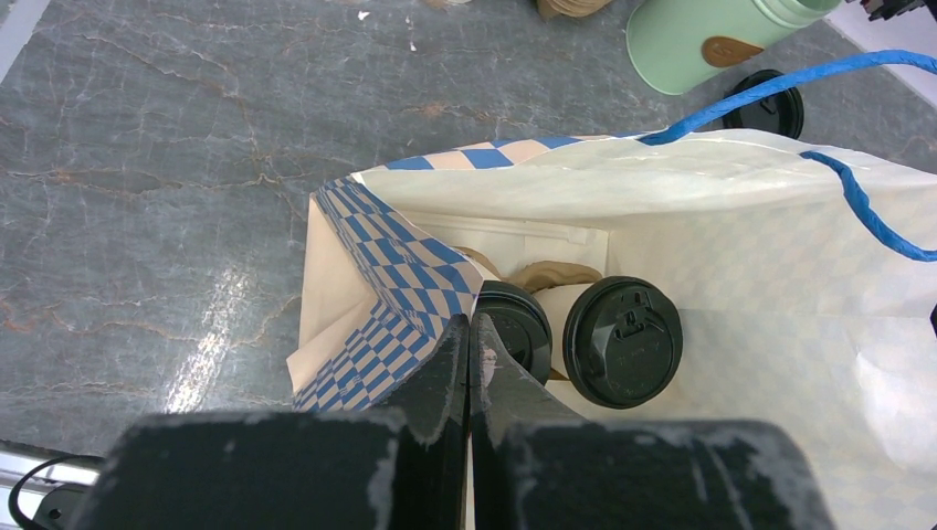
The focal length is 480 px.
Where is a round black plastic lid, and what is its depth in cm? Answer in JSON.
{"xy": [512, 308], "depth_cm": 27.8}
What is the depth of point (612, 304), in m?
0.304
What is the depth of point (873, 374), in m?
0.219
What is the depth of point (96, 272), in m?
0.319
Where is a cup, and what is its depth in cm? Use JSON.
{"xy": [694, 38], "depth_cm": 43.1}
